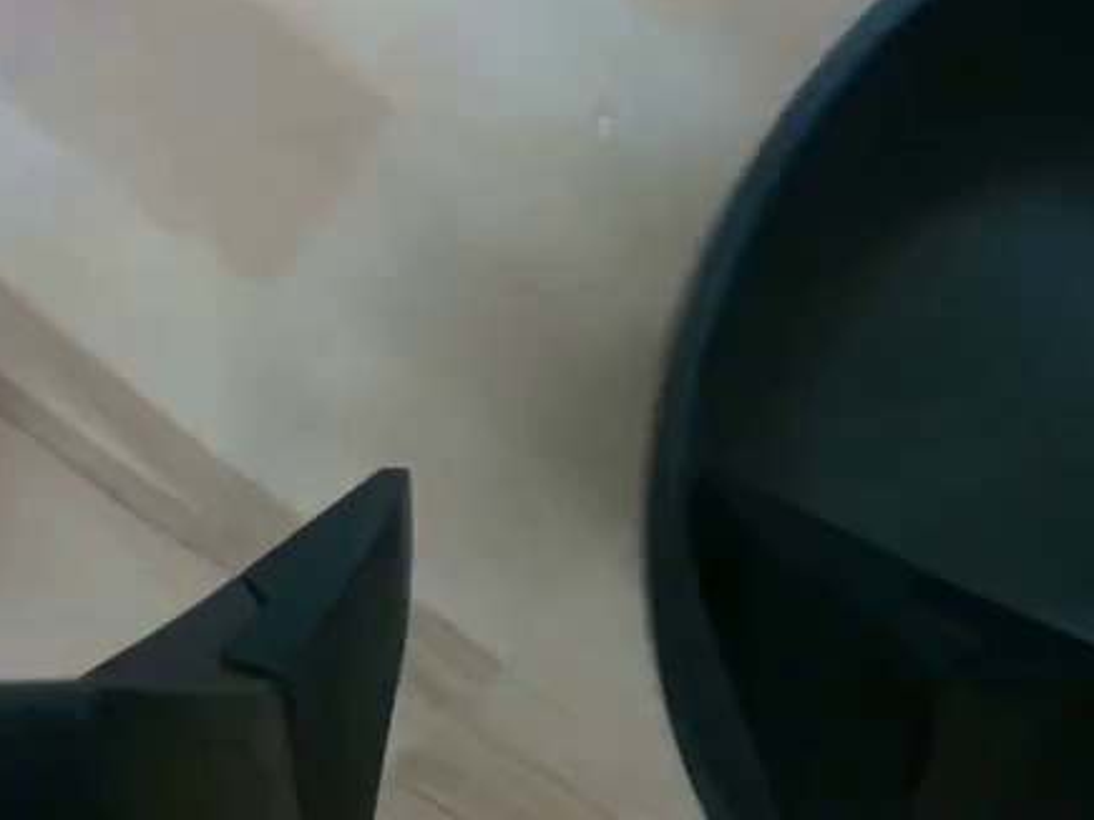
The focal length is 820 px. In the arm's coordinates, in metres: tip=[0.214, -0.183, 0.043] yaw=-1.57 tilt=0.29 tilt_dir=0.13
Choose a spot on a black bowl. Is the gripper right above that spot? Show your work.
Black bowl: at (951, 368)
Spot straight below the gripper: (560, 442)
Error right in the image ≈ 0.066 m
Error up in the image ≈ 0.016 m
Image right, in the arm's axes = (cos(yaw), sin(yaw)) = (cos(-1.57), sin(-1.57)) = (0.001, -1.000)
Image up, in the arm's axes = (-sin(yaw), cos(yaw)) = (1.000, 0.001)
Move = error right × image right + error up × image up = 0.066 × (0.001, -1.000) + 0.016 × (1.000, 0.001) = (0.016, -0.066) m
New position = tip + move = (0.214, -0.183) + (0.016, -0.066) = (0.230, -0.249) m
Length of the move = √(0.016² + (-0.066)²) = 0.068 m
Lined up (within 0.02 m)? 0.068 ≥ 0.02, so no
